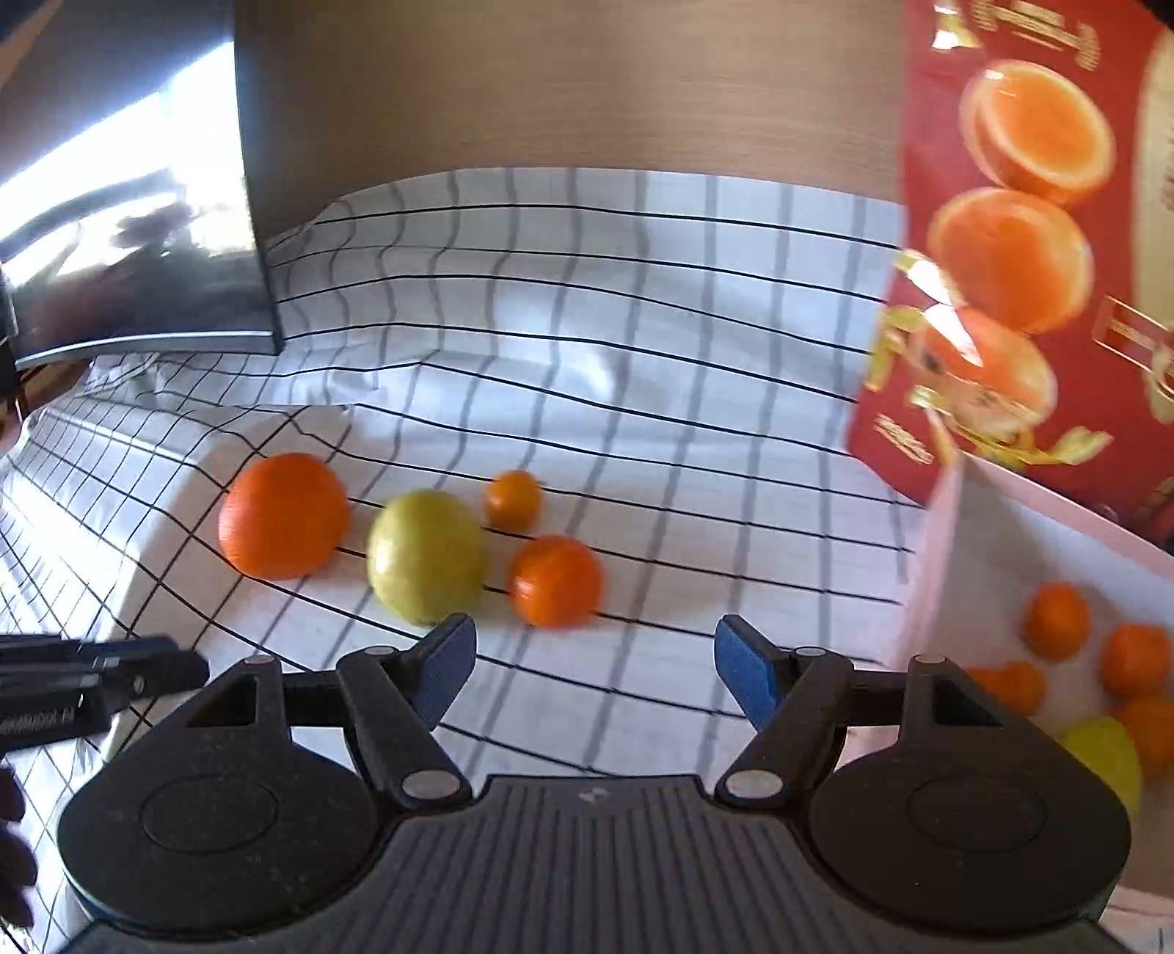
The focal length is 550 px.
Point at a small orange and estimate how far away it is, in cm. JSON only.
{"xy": [556, 574], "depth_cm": 24.5}
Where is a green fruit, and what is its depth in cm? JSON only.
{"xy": [425, 544], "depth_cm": 23.7}
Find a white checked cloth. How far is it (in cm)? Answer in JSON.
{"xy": [658, 343], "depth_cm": 33.2}
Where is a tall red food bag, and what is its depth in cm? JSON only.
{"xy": [1025, 336], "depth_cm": 20.2}
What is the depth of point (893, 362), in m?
0.280
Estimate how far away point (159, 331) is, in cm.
34.9
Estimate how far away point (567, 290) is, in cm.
33.8
